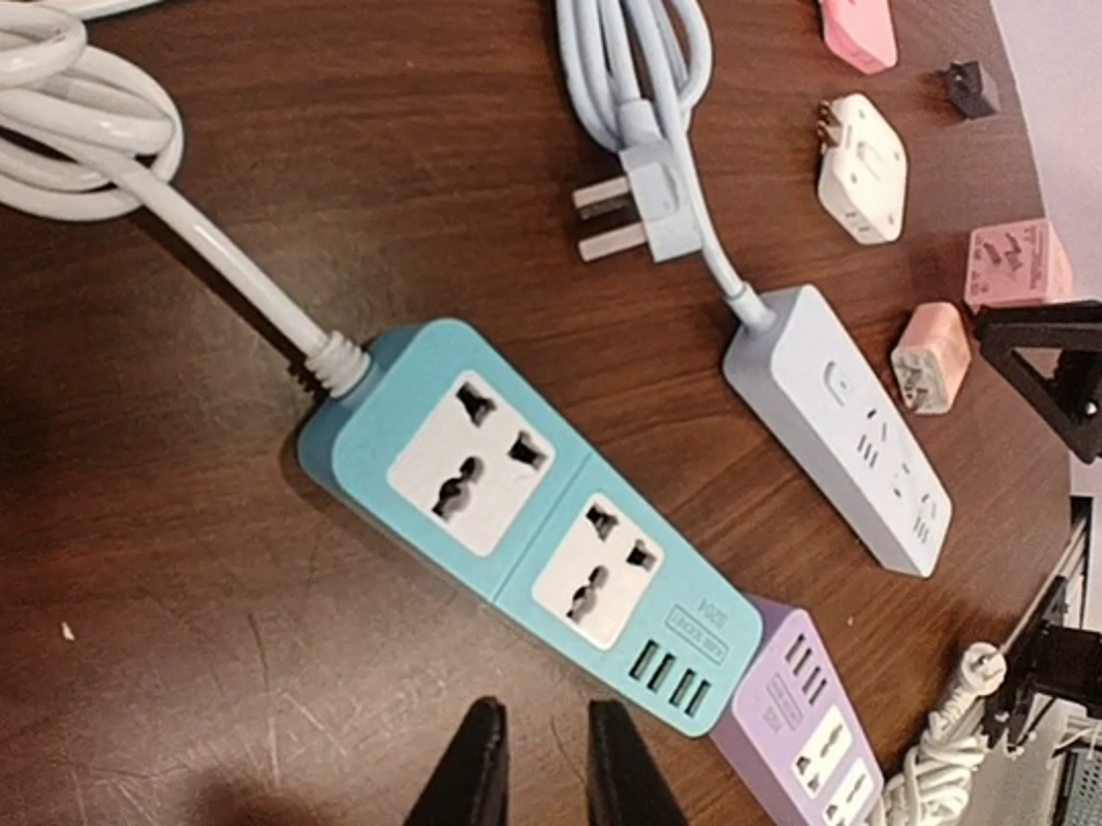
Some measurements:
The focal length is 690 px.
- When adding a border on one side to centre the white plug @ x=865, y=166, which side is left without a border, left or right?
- Left.
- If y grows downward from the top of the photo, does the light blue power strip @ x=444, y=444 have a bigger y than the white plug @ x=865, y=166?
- Yes.
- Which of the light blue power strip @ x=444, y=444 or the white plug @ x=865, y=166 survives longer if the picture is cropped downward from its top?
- The light blue power strip.
